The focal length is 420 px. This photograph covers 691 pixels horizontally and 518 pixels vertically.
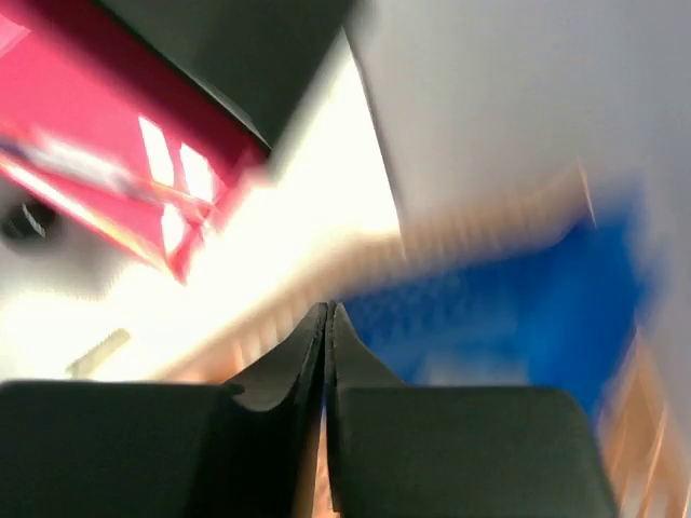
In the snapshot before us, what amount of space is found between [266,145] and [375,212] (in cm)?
31.0

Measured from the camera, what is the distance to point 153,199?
0.905 feet

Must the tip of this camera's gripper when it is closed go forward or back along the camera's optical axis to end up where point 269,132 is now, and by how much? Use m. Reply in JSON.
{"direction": "forward", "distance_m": 0.126}

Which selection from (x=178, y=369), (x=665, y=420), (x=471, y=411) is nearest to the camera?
(x=471, y=411)

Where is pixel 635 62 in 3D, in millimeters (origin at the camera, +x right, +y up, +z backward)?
(258, 181, -373)

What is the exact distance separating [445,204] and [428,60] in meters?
0.181

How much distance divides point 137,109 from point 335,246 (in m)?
0.284

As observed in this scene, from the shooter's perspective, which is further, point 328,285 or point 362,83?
point 362,83

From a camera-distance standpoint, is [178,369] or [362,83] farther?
[362,83]

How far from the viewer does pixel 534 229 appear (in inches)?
14.49

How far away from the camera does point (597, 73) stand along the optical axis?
1.296ft

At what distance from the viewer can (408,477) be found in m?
0.030

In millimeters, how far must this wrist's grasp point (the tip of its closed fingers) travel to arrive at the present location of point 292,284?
333

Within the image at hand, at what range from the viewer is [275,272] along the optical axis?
468mm

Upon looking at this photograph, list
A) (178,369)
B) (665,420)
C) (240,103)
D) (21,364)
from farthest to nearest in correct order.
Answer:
(665,420), (178,369), (21,364), (240,103)

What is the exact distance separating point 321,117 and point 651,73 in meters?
0.345

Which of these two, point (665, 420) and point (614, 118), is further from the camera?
point (665, 420)

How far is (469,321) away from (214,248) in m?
0.260

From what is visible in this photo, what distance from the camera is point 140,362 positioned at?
0.373m

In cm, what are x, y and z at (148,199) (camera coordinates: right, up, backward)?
(-12.9, 4.3, -27.4)

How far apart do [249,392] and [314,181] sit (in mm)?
461

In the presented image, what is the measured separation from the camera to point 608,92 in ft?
1.290

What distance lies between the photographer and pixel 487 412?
0.033 m

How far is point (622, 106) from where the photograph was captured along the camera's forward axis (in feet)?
1.271

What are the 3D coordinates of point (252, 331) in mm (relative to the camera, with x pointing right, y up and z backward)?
(-89, -63, -401)

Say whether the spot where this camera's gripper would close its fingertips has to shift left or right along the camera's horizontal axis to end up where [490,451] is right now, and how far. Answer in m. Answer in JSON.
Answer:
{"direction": "right", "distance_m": 0.017}

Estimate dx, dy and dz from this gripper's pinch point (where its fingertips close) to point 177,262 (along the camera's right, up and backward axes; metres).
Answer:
(-0.104, 0.018, -0.127)
